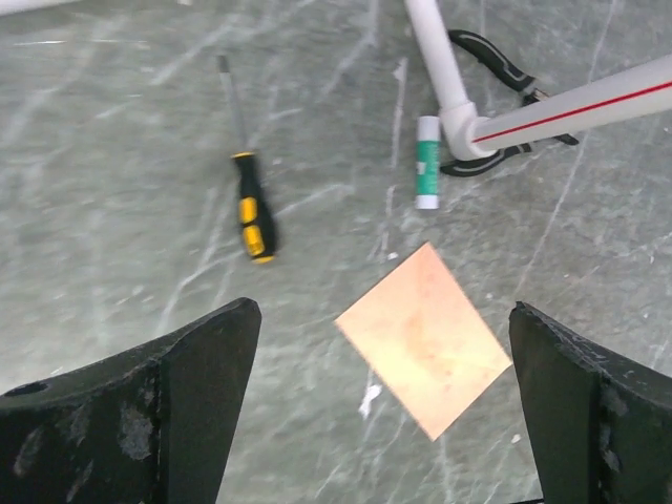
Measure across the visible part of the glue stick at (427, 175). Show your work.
True span ≈ 8.1 cm
Edge pixels: (427, 209), (428, 117)
Span in pixels = √((428 − 427)² + (209 − 117)²) = 92 px
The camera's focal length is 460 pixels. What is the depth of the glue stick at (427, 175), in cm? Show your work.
Distance = focal length × true span ÷ span in pixels = 460 × 8.1 ÷ 92 = 40.5 cm
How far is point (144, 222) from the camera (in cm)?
33.7
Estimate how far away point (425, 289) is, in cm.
42.5
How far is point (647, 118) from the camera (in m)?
0.517
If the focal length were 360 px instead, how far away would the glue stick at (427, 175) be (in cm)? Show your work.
Distance = focal length × true span ÷ span in pixels = 360 × 8.1 ÷ 92 = 31.7 cm
